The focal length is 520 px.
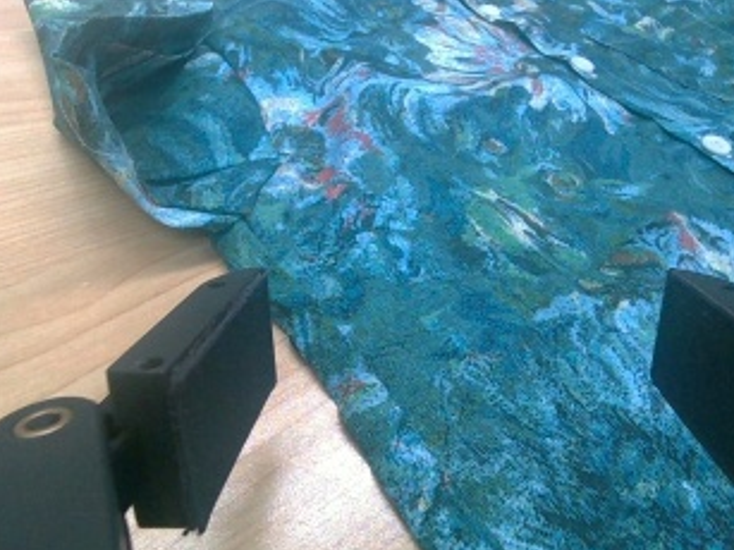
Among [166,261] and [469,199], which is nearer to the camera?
[166,261]

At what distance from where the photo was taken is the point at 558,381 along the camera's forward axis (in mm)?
131

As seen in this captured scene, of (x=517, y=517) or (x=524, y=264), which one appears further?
(x=524, y=264)

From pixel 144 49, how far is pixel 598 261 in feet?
0.54

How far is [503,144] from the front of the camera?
0.651 ft

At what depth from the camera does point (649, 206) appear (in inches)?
7.19

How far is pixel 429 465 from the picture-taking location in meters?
0.11

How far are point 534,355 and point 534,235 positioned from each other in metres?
0.05

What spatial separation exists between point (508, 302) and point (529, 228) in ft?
0.11

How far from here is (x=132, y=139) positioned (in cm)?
18.2

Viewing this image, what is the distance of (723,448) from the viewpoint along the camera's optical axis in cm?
7.8

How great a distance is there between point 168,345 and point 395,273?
86 millimetres

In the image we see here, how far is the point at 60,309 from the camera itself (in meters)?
0.14

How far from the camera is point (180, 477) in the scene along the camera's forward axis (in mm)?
67

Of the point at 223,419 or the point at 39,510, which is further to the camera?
the point at 223,419

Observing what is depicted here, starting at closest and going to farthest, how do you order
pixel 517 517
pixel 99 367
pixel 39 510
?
pixel 39 510 → pixel 517 517 → pixel 99 367

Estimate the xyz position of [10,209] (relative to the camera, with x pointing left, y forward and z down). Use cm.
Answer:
(10.3, 16.1, -1.9)

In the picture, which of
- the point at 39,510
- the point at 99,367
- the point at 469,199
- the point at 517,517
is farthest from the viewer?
the point at 469,199

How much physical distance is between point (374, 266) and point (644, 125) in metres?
0.16

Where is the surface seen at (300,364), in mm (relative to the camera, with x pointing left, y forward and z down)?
(16, 132, 22)

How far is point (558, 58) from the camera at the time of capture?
0.846ft

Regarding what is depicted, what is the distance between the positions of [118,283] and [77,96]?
48mm

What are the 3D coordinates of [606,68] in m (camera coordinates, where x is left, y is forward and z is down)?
(-0.124, 0.258, -0.108)
